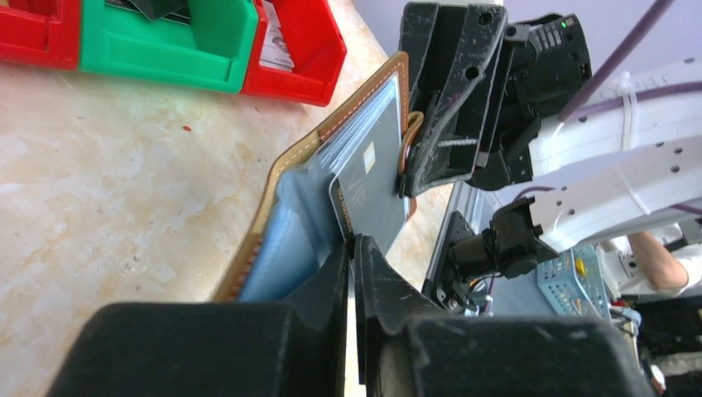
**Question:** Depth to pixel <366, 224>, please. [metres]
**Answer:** It's roughly 0.155 metres from the lens.

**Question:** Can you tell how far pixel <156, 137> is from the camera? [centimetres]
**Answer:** Depth: 28.1 centimetres.

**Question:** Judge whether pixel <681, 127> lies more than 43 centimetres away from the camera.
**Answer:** no

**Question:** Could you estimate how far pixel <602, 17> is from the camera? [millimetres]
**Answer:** I'd say 568 millimetres.

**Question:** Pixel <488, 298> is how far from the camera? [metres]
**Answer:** Pixel <488, 298> sits about 0.590 metres away.

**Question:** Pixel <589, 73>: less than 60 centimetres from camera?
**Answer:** yes

